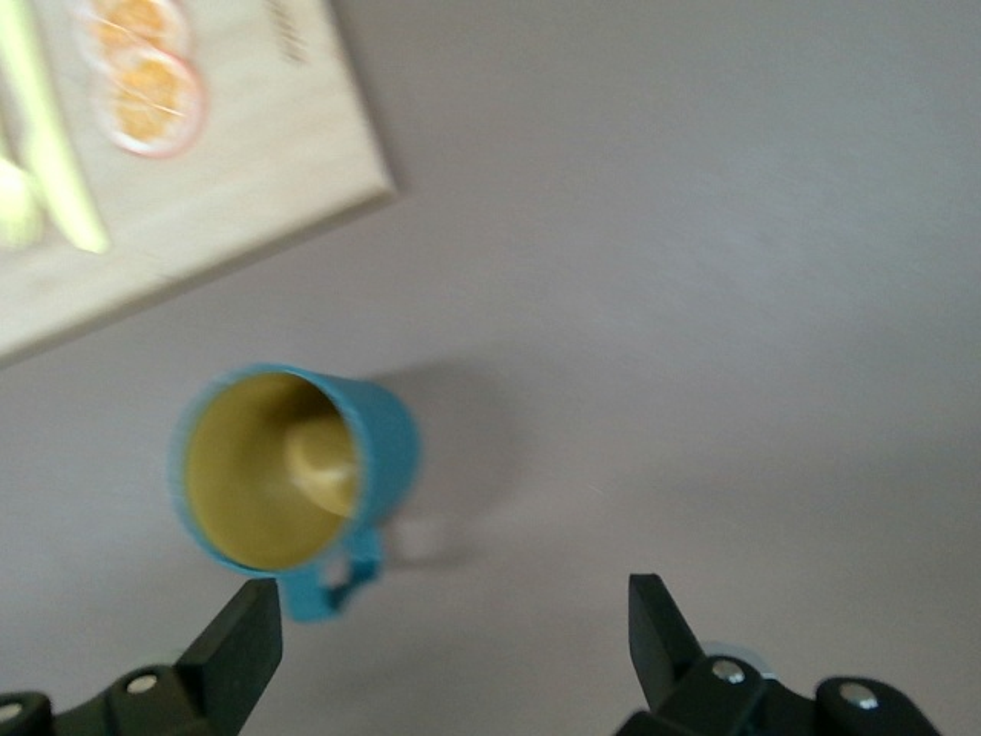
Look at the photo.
For a person standing where the camera is and facing the same way, which hand, left or right, is farther from the handle near (311, 601)?
a) left b) right
=> b
Which way should the cup near (295, 459) slide to get farther from the centre of the photo, right or left?
a) left b) right
=> a
